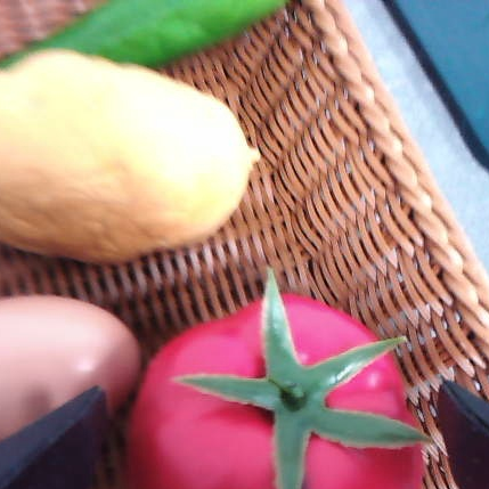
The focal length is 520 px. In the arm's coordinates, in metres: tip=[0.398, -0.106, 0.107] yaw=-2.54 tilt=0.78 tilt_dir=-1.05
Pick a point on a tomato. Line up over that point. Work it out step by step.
Tomato: at (275, 454)
Going straight down, the gripper lands at: (278, 398)
Error right in the picture ≈ -0.002 m
Error up in the picture ≈ -0.013 m
Picture right, in the arm's axes = (cos(yaw), sin(yaw)) = (cos(-2.54), sin(-2.54)) = (-0.824, -0.566)
Picture up, in the arm's axes = (-sin(yaw), cos(yaw)) = (0.566, -0.824)
Move = error right × picture right + error up × picture up = -0.002 × (-0.824, -0.566) + (-0.013) × (0.566, -0.824) = (-0.006, 0.012) m
Target = tip + move = (0.398, -0.106) + (-0.006, 0.012) = (0.392, -0.094) m
Length of the move = √((-0.006)² + 0.012²) = 0.013 m
Lined up already (within 0.02 m)? 0.013 < 0.02, so yes
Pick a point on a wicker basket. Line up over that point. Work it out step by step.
Wicker basket: at (391, 218)
Going straight down, the gripper lands at: (278, 398)
Error right in the picture ≈ 0.039 m
Error up in the picture ≈ 0.063 m
Picture right, in the arm's axes = (cos(yaw), sin(yaw)) = (cos(-2.54), sin(-2.54)) = (-0.824, -0.566)
Picture up, in the arm's axes = (-sin(yaw), cos(yaw)) = (0.566, -0.824)
Move = error right × picture right + error up × picture up = 0.039 × (-0.824, -0.566) + 0.063 × (0.566, -0.824) = (0.004, -0.074) m
Target = tip + move = (0.398, -0.106) + (0.004, -0.074) = (0.402, -0.180) m
Length of the move = √(0.004² + (-0.074)²) = 0.074 m
Lined up already (within 0.02 m)? 0.074 ≥ 0.02, so no
